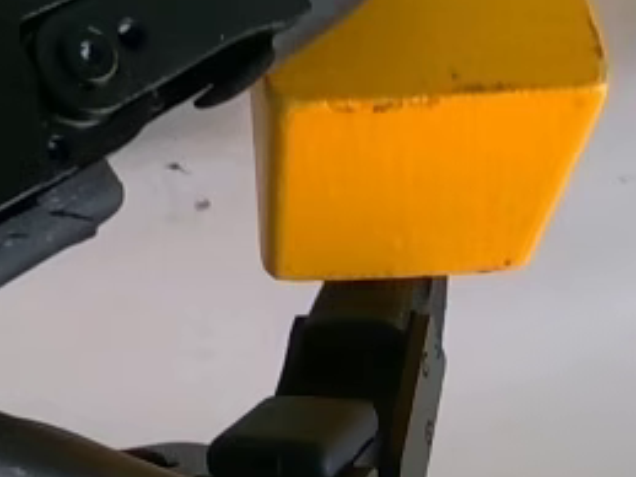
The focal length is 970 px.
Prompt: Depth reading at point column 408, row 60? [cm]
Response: Around 13.3 centimeters.

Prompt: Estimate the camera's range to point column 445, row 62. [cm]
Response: Around 13.3 centimeters.

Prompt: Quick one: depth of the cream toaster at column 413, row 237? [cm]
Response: No cream toaster in view.

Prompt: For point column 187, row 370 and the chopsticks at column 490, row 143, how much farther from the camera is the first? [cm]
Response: Not in view.

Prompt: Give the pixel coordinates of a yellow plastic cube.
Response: column 435, row 77

